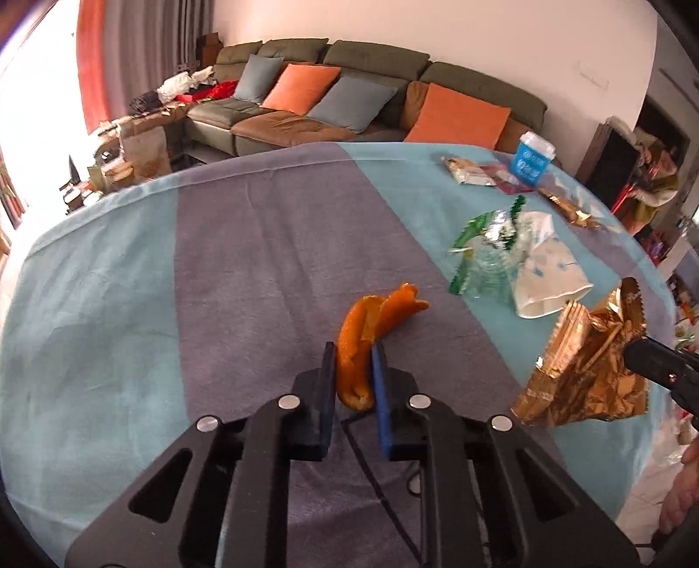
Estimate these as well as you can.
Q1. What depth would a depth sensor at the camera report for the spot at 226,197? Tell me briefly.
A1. Relative to the camera, the spot at 226,197 sits at a depth of 20.8 cm.

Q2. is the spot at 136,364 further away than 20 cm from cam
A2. no

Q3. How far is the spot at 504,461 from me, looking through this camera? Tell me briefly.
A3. From where the picture was taken, the spot at 504,461 is about 4.8 cm away.

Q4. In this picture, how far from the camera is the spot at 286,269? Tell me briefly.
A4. The spot at 286,269 appears at a camera distance of 17.1 cm.

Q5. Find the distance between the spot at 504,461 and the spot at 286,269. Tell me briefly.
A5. Measured point to point, the spot at 504,461 and the spot at 286,269 are 15.6 cm apart.

